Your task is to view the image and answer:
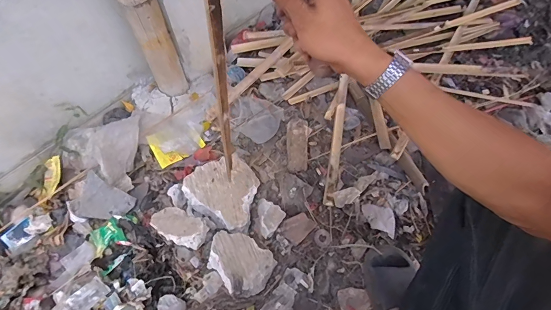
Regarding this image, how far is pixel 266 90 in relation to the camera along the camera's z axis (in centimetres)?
114.7

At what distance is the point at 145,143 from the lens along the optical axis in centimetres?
102.7

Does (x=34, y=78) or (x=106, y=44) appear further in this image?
(x=106, y=44)

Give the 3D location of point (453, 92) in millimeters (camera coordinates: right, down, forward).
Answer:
(576, -200, 1105)

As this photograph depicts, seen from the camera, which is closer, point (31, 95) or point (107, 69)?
point (31, 95)

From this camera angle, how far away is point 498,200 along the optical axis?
1.225 ft

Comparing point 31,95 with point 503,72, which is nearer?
point 31,95

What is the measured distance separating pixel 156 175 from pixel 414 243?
2.454ft

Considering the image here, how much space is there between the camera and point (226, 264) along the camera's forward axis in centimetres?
78.2

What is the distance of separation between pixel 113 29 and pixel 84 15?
8.6 centimetres

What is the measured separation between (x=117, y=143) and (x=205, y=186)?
28.6cm

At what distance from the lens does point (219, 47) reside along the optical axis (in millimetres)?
511

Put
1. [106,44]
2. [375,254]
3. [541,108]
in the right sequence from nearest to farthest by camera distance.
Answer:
[375,254]
[106,44]
[541,108]

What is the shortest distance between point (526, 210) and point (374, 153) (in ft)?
2.100

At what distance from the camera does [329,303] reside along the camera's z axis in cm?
78.7

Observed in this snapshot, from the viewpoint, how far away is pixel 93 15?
892mm

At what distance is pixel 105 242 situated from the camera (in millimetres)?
899

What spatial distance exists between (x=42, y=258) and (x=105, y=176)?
9.92 inches

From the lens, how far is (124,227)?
0.914 m

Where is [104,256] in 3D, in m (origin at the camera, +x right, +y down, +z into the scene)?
(-0.442, 0.264, 0.885)

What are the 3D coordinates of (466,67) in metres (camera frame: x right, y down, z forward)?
(0.596, -0.271, 1.065)

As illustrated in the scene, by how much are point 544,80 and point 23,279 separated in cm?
161.7

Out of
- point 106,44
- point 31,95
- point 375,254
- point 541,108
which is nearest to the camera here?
point 375,254
